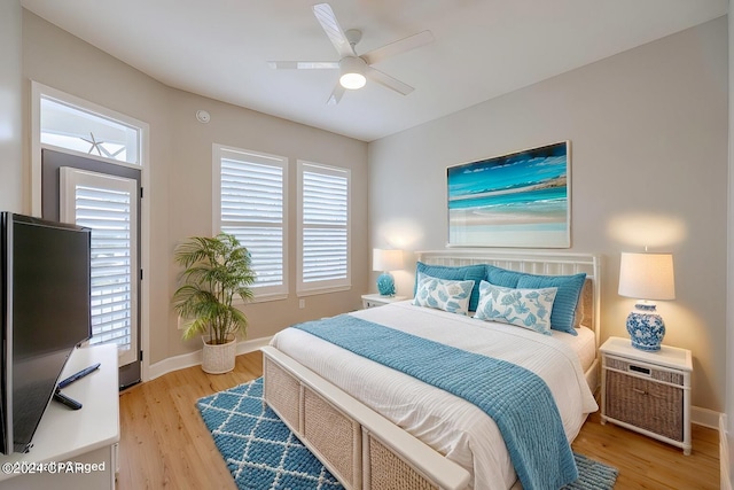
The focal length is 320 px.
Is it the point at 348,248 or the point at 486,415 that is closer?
the point at 486,415

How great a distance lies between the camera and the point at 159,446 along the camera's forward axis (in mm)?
2111

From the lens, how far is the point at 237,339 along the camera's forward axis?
375 centimetres

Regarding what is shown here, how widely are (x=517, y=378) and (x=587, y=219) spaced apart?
6.25ft

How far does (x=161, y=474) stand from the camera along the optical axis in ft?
6.16

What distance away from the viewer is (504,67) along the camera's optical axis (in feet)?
9.23

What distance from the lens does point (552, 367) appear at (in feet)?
6.08

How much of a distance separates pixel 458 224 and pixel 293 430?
2706 mm

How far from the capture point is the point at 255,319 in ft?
12.7

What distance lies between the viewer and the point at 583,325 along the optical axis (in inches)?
107

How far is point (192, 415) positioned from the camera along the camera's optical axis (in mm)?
2482

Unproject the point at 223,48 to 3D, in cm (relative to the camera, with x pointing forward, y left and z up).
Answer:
(254, 114, 155)

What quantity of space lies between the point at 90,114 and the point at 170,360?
7.68 ft

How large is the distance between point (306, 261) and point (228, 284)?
47.5 inches

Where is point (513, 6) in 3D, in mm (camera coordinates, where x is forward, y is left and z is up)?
(2090, -952, 1552)

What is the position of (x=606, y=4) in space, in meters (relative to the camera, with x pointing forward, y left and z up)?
(2.08, -1.55, 1.56)

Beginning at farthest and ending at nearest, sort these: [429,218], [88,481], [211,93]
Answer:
[429,218] → [211,93] → [88,481]

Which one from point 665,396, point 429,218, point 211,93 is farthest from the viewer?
point 429,218

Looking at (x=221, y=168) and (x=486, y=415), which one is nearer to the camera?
(x=486, y=415)

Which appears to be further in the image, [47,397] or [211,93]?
[211,93]

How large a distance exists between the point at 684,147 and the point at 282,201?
12.4 feet

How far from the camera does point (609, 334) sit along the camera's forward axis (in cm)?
270

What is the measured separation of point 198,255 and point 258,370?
1.34 meters
